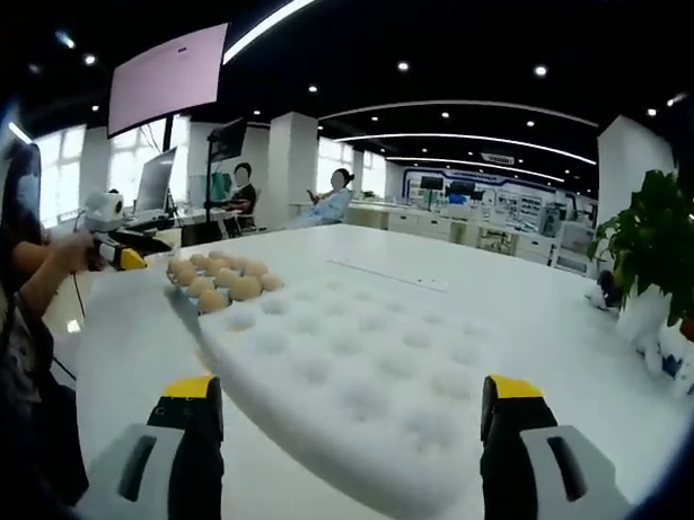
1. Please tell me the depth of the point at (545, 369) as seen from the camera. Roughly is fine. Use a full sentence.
Measured from the camera, the point at (545, 369) is 8 inches away.
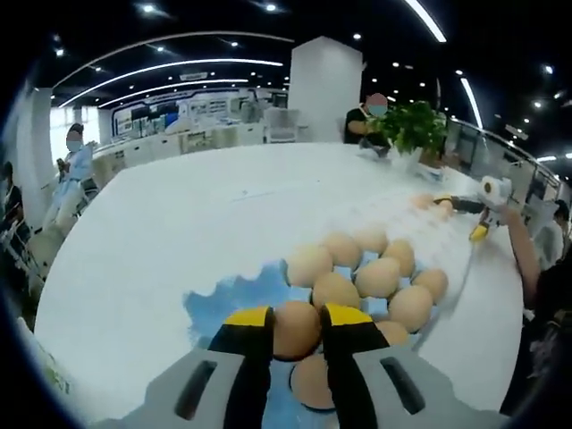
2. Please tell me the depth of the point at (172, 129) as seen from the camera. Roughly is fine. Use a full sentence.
Measured from the camera, the point at (172, 129) is 75 inches away.
